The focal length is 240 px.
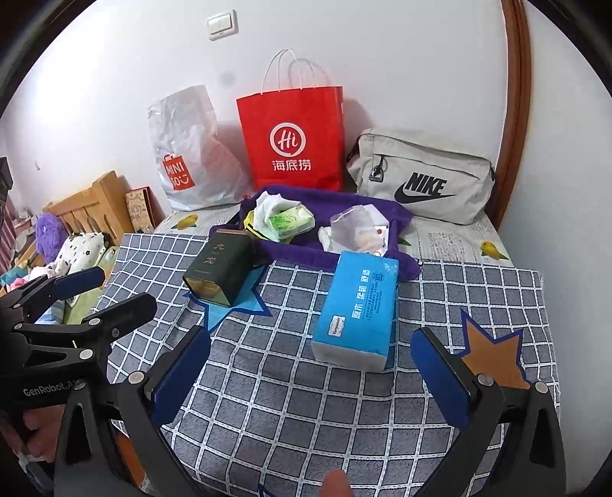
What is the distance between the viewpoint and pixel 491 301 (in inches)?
12.22

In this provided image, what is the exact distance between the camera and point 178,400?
6.9cm

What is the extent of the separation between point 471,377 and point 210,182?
60.0cm

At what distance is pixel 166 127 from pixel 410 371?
65.8cm

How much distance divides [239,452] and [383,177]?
0.557 metres

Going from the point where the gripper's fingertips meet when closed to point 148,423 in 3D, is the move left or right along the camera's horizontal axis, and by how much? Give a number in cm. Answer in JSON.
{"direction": "left", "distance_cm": 4.7}

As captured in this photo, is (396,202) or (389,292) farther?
(396,202)

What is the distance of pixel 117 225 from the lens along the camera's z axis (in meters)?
0.807

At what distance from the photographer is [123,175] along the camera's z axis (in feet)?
2.474

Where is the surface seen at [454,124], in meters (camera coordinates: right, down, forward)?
(0.392, -0.371, 0.478)

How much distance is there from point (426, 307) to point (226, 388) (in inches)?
12.22

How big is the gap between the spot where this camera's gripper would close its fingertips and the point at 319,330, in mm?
138

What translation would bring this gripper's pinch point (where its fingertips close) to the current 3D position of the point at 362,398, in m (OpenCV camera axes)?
(0.060, 0.130, 0.112)

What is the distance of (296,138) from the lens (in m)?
0.483

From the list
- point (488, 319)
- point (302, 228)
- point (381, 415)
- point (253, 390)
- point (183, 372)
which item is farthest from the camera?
point (302, 228)

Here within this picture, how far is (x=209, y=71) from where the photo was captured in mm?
470

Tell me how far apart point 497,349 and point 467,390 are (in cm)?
31.3

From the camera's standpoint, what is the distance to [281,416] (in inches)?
9.27

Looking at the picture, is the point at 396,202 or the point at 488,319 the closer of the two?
the point at 488,319

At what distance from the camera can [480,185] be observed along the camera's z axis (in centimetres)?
42.7

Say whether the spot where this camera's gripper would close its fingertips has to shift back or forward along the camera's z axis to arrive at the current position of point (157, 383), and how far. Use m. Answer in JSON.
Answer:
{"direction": "back", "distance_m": 0.068}

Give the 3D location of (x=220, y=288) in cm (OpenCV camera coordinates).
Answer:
(-13.2, 4.3, 32.5)

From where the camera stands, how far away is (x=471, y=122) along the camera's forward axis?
17.92 inches

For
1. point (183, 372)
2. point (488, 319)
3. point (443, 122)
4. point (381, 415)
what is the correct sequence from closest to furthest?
point (183, 372) → point (381, 415) → point (488, 319) → point (443, 122)

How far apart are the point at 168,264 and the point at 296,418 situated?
398 mm

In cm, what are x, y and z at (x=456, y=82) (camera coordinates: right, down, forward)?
(38.2, -46.6, 39.2)
